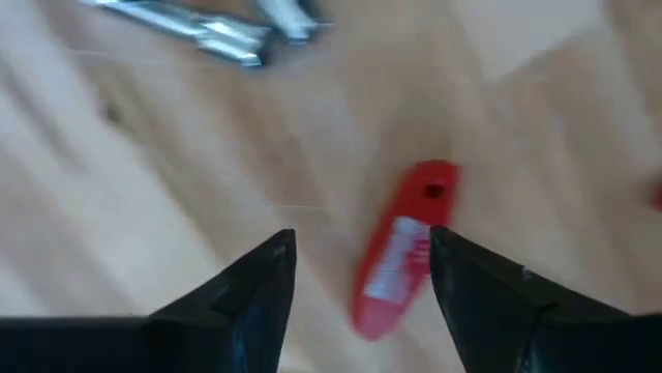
How much further away from here is the point at 58,69 than the point at 635,59 (meters)?
0.021
I'm checking: the point at 479,69 further than 0.27 metres from the camera? Yes or no?
No
i need the depth for the point at 353,25
Give it in meters.
0.118
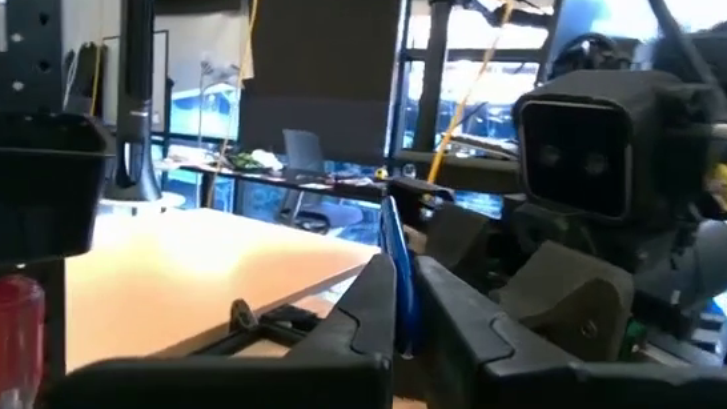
How much further away from here is the point at 209,173 than the point at 657,141 (meters)?
2.365
I'm checking: the point at 318,27 further than 1.4 metres from the camera? Yes or no?
Yes
i need the depth for the point at 264,240
Give it in meters.
1.183
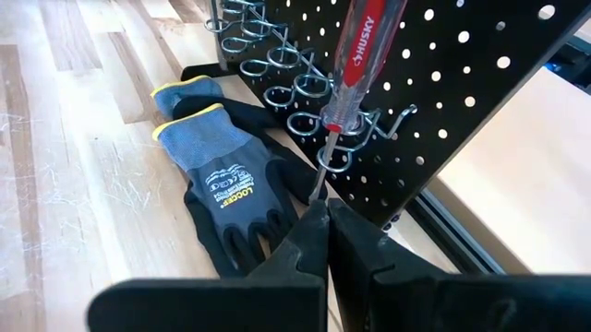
How much further away from here is the point at 525,100 than the point at 467,184 (meters)?
0.265
I'm checking: the point at 444,183 further than 0.7 metres from the camera? Yes or no?
No
i need the depth for the point at 137,129
Give it in meters.
0.302
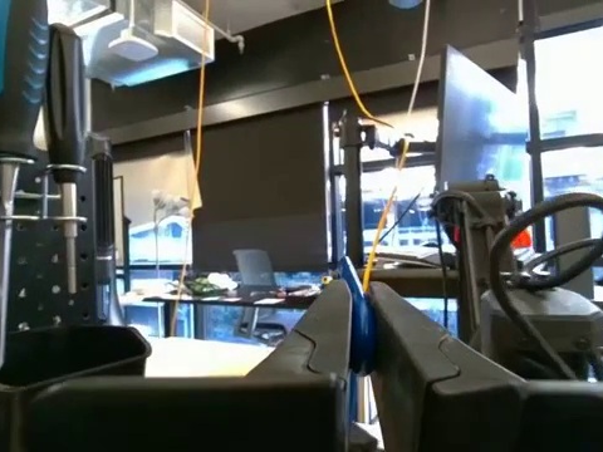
How much further away from here is the point at 285,92 than the point at 493,145 (meters)?
2.534
I'm checking: the point at 250,411 further than 0.02 metres from the camera? Yes or no?
Yes
i need the depth for the point at 133,70
Give it in meters.
3.752
